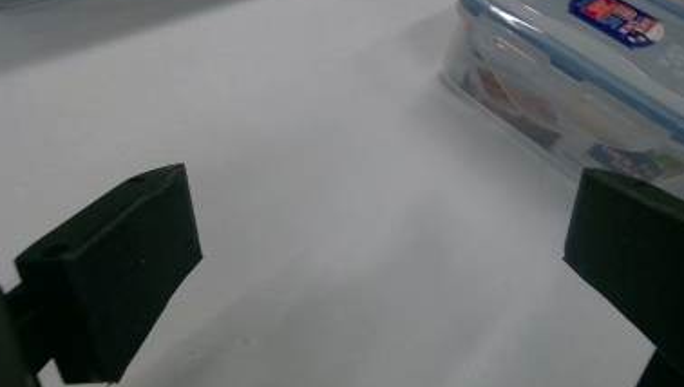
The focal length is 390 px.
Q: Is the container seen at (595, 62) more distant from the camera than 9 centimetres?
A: yes
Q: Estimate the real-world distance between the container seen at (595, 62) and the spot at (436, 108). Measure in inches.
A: 2.7
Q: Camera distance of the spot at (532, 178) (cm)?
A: 17.3
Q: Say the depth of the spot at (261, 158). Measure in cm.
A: 16.0
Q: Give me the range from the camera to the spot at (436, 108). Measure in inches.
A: 7.5
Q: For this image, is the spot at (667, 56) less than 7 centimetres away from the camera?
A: no
